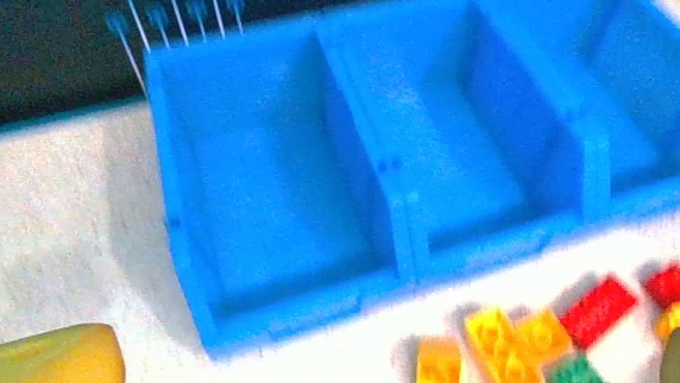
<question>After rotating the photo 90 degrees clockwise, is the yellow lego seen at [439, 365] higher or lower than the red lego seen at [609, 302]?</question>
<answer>Higher.</answer>
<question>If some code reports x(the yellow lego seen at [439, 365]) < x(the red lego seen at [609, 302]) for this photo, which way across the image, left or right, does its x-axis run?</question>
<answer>Right.</answer>
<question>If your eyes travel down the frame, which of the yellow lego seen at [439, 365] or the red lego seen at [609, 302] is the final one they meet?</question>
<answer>The yellow lego.</answer>
